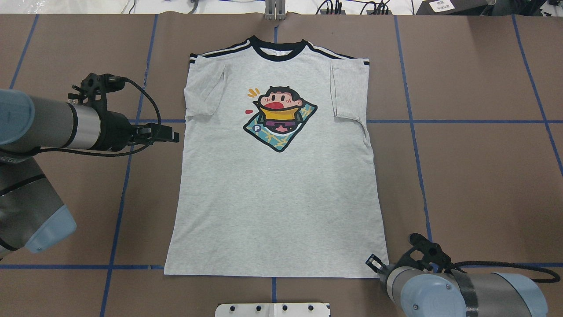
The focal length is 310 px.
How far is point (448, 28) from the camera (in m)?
1.03
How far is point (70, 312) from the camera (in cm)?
71.2
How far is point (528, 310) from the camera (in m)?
0.43
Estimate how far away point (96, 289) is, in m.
0.73
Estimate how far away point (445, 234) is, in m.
0.79
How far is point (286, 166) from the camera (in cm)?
85.0
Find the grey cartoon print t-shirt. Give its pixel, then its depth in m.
(276, 175), 0.839 m
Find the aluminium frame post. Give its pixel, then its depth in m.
(275, 9), 0.988 m
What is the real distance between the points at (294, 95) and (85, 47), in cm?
69.0
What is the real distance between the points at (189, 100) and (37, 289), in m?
0.60
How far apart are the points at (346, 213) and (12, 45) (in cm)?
116.0
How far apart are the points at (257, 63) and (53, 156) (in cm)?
63.8
